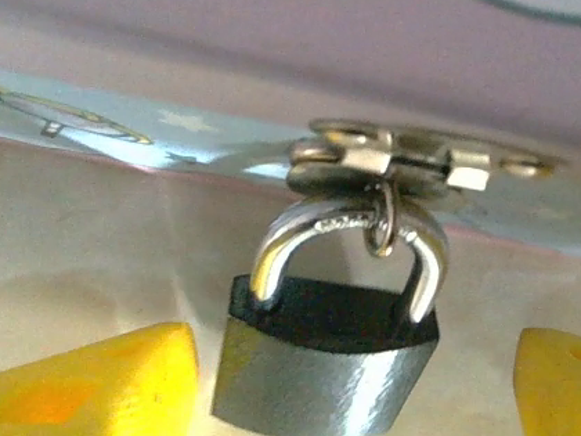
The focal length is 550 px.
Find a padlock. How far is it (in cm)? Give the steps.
Pixel: (327, 359)
Edge pixels: (231, 299), (437, 335)
Size in the image = sqrt((437 - 231)^2 + (335 - 299)^2) = 209 px
True size ≈ 3.2 cm
Depth = focal length * true size / size in the image = 550 * 3.2 / 209 = 8.4 cm
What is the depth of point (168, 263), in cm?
10.2
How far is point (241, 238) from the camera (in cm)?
10.5
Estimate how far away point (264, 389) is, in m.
0.08
